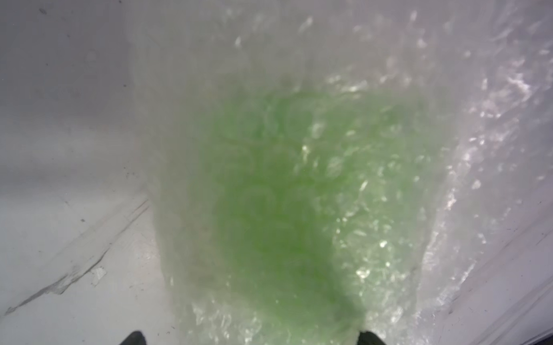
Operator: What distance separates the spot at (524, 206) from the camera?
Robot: About 25.9 cm from the camera.
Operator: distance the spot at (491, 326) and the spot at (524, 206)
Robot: That's roughly 16.2 cm.
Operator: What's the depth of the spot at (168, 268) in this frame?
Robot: Approximately 14.4 cm.
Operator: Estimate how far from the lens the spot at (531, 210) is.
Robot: Roughly 26.7 cm.
